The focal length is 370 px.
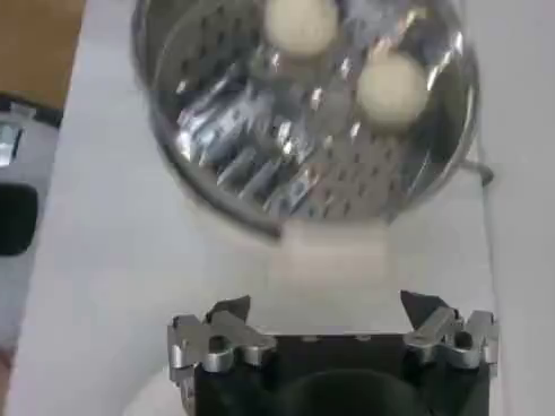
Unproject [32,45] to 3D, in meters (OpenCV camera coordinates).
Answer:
(-0.820, -0.544, 1.310)

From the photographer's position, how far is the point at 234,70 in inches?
14.48

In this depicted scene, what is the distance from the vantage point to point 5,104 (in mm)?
1173

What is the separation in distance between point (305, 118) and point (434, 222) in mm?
273

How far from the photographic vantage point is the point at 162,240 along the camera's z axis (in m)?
0.461

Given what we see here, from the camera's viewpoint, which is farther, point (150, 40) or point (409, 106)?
point (409, 106)

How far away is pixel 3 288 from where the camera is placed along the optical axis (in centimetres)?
86.6

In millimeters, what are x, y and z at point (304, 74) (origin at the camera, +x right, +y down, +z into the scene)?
(28, -137, 377)

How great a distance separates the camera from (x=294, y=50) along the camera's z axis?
369 millimetres

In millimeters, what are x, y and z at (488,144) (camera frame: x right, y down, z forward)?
(325, -98, 538)

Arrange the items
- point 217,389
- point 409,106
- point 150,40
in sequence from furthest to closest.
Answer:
point 409,106 → point 150,40 → point 217,389

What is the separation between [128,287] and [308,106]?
29.0 cm

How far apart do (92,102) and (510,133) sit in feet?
1.933

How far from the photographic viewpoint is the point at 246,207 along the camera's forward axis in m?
0.324

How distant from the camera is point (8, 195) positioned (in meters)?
0.881

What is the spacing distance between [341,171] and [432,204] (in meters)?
0.237

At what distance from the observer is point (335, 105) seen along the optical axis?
370 mm

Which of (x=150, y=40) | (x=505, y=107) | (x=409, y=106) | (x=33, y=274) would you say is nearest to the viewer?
(x=150, y=40)

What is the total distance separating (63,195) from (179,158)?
0.236 meters

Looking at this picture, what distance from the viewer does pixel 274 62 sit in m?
0.376

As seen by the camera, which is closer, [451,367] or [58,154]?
[451,367]

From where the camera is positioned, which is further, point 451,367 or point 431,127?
point 431,127

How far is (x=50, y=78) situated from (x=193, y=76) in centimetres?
118.0
